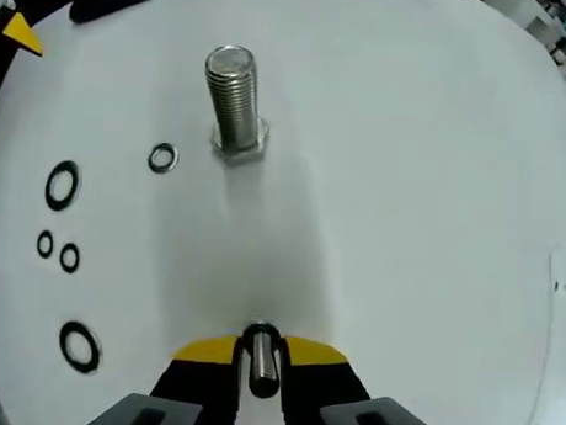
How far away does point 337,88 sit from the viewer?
0.16m

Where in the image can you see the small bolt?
[262,364]

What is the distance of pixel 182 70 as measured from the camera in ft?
0.51

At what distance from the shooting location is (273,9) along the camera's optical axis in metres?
0.18

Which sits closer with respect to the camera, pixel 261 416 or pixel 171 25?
pixel 261 416

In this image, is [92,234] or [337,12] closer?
[92,234]

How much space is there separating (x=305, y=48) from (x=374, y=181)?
111 mm

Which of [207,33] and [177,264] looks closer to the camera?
[177,264]

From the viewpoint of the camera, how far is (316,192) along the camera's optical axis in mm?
143

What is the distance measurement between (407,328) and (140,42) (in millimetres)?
285

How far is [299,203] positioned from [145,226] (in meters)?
0.09

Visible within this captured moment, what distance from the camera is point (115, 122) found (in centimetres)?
14.3

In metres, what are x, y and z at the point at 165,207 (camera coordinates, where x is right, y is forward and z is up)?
(-0.065, 0.134, 0.003)

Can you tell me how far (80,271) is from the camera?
0.12 m

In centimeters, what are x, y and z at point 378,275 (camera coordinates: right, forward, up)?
(5.4, 13.7, -3.4)

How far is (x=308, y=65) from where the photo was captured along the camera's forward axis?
0.538 feet

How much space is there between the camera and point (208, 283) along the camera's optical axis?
0.419 feet

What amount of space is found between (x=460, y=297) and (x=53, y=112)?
0.34 meters
